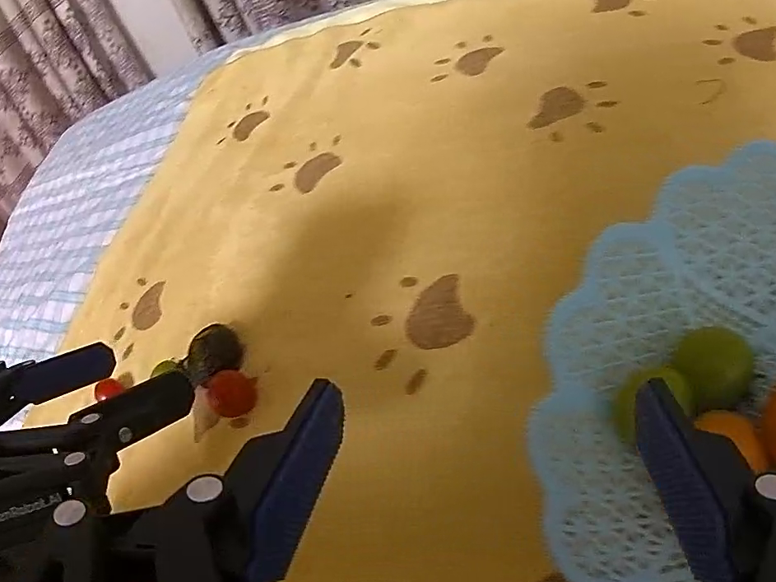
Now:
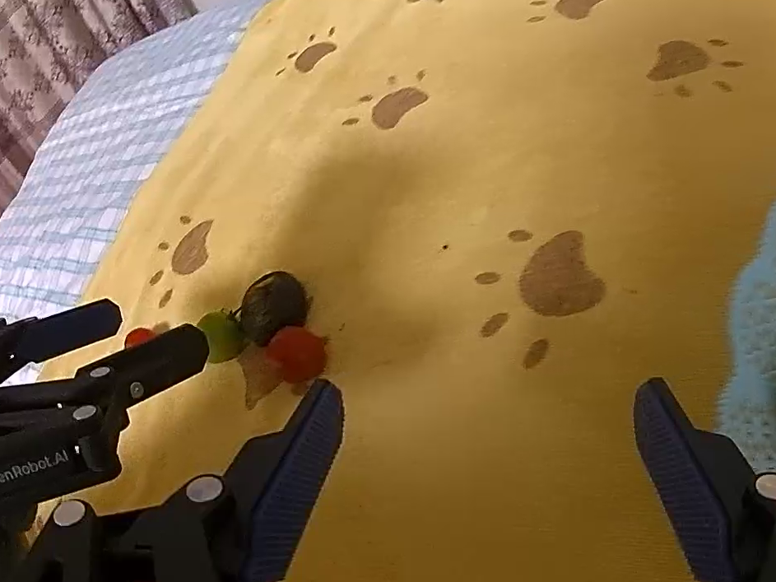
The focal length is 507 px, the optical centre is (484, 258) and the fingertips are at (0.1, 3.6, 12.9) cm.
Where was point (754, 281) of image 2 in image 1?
[575, 309]
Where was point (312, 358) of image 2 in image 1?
[244, 396]
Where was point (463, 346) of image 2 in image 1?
[360, 379]
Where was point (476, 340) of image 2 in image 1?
[370, 373]
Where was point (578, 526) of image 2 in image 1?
[449, 525]
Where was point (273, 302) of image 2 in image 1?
[211, 350]
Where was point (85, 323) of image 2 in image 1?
[79, 366]
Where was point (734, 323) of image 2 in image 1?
[551, 347]
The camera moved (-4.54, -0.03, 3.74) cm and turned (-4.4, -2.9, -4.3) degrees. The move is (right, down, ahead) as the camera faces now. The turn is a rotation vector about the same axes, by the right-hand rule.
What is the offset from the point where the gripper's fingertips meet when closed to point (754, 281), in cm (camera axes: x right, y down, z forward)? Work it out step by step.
In image 1: (575, 309)
Lens distortion: too large to triangulate
Estimated depth ~ 14.7 cm
Right of the camera ~ 8.7 cm
Down from the camera ~ 0.8 cm
From the fingertips = (right, down, depth) - fingertips = (8.7, 0.8, 14.7) - (0.1, 3.6, 12.9) = (8.6, -2.8, 1.8) cm
Between the fingers? no
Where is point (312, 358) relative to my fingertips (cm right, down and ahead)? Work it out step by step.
In image 1: (244, 396)
Lens distortion: too large to triangulate
Estimated depth ~ 22.7 cm
Right of the camera ~ -8.2 cm
Down from the camera ~ 4.7 cm
From the fingertips = (right, down, depth) - fingertips = (-8.2, 4.7, 22.7) - (0.1, 3.6, 12.9) = (-8.3, 1.1, 9.8) cm
Between the fingers? no
